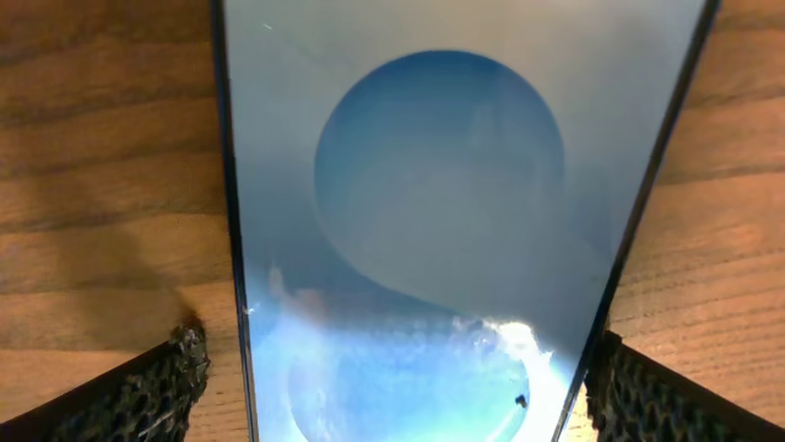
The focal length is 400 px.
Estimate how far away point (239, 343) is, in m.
0.094
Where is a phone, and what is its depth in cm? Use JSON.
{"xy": [448, 127], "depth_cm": 7.4}
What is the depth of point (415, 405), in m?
0.099
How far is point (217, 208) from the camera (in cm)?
8.0
